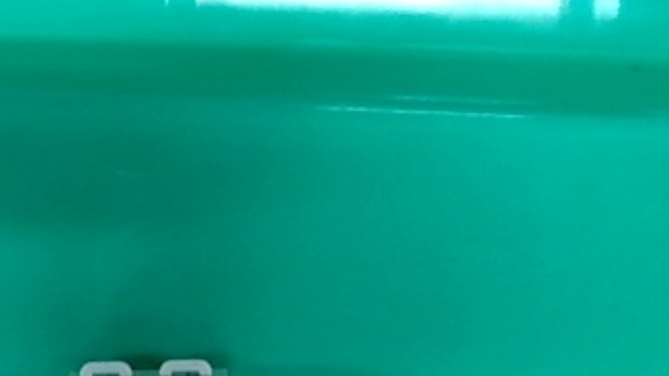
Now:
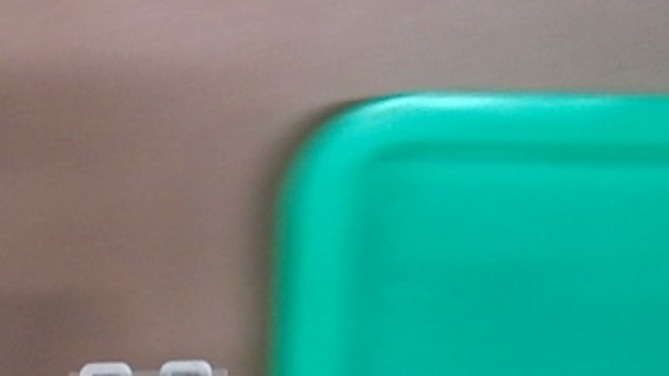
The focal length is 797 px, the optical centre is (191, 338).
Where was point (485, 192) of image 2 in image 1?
out of view
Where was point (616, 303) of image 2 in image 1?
[2, 324]
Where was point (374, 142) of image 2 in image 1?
out of view
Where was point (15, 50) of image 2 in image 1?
out of view
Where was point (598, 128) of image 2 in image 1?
out of view
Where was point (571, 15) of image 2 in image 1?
out of view
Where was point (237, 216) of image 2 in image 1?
out of view
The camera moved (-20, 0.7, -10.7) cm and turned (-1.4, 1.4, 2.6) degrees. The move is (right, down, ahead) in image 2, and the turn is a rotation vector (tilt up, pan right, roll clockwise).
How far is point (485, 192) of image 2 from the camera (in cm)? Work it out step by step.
Same point in image 1: out of view, so can't triangulate
Depth ≈ 27.1 cm
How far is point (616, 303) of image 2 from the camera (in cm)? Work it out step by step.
Same point in image 1: (2, 324)
Lens distortion: small
With the camera's turn undone = (2, 324) rotated by (1.4, -1.4, -2.6) degrees = (-20, 313)
Shift in x = -20 - 616 = -636 px
Pixels from centre = -20 - 191 = -211 px
Depth = (focal length × move right - pixels from centre × move ahead) / shift = (797 × (-20) - (-211) × (-10.7)) / (-636) = (-15940 - 2257.7) / (-636) = -18197.7 / (-636) = 28.6 cm
